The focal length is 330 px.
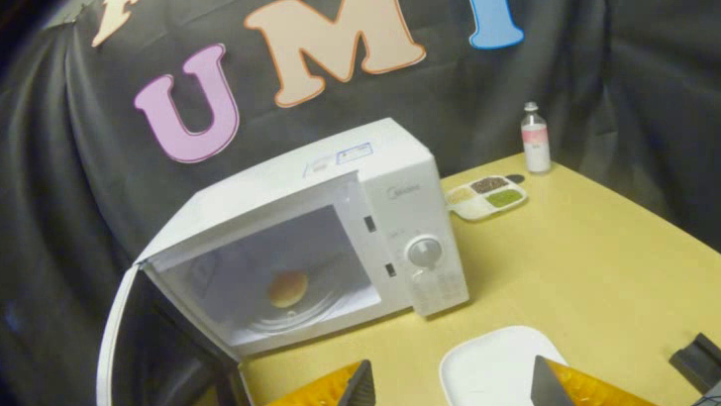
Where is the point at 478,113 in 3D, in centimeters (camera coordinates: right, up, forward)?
(28.8, 26.8, 74.4)

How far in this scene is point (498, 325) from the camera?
1.172 feet

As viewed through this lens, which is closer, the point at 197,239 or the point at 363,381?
the point at 363,381

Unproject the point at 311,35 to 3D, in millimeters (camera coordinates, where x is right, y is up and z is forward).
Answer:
(-141, 433, 626)

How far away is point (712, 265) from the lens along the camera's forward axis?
0.234 meters

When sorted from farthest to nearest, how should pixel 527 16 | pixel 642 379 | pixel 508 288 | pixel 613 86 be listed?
pixel 613 86 → pixel 527 16 → pixel 508 288 → pixel 642 379

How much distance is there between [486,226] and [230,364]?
548mm

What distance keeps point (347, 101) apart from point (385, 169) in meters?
0.458

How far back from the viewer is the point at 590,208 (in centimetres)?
48.2

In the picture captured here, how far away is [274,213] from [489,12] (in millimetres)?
727

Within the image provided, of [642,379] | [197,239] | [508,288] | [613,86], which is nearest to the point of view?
[642,379]

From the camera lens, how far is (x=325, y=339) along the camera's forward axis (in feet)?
1.512

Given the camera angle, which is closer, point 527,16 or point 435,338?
point 435,338

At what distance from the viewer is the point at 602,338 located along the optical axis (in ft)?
0.855

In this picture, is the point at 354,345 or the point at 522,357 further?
the point at 354,345

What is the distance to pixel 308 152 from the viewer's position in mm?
497

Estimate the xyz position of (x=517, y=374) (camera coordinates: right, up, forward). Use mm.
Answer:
(167, -222, 277)

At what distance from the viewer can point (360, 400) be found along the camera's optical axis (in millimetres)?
107

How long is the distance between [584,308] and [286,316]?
0.438 m

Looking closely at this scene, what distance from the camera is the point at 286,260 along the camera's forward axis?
2.000 ft

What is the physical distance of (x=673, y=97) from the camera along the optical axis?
1.594 ft

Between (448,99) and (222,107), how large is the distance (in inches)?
21.69

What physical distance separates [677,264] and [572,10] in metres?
0.814
